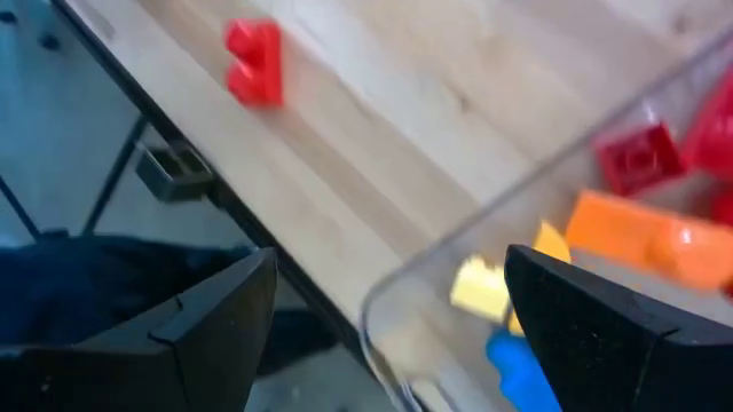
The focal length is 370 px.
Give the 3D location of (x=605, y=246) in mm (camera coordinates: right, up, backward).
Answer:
(127, -22, -195)

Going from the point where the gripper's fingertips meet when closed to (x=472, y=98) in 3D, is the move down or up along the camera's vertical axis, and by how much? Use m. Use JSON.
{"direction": "up", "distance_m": 0.089}

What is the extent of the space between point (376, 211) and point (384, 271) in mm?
47

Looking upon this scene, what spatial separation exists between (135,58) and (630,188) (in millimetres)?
439

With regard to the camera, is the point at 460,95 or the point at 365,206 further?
the point at 365,206

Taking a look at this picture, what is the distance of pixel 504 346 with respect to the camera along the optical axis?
227 mm

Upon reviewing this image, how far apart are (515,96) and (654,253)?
0.118 metres

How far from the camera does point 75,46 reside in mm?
1784

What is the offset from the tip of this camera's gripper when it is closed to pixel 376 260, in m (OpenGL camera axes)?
(-0.002, -0.024, -0.178)

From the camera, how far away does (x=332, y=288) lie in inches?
12.03

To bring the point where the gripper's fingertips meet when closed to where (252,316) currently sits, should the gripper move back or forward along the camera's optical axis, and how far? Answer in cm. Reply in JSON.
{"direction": "back", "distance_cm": 2.2}

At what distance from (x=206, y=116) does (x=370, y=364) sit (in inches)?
10.33

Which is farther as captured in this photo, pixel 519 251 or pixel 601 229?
pixel 601 229

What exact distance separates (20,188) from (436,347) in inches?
107.18

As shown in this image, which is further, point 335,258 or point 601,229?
point 335,258

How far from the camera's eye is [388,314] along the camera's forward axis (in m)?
0.287

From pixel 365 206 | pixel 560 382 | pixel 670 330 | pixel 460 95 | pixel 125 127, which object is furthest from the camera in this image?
pixel 125 127

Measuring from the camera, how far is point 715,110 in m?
0.184

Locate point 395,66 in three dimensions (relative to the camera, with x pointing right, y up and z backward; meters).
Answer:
(0.022, 0.099, -0.268)

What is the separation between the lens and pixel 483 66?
0.244 meters

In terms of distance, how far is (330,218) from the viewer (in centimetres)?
30.1

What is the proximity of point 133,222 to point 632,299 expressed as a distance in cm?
200.2

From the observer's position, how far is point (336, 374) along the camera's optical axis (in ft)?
4.173

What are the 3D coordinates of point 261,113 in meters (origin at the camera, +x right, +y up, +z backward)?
(-0.088, 0.077, -0.320)

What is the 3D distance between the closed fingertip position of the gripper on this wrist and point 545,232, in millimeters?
133

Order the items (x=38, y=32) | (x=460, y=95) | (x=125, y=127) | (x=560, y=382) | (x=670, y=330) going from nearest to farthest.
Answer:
(x=670, y=330) < (x=560, y=382) < (x=460, y=95) < (x=125, y=127) < (x=38, y=32)

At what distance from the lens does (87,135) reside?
181.5 centimetres
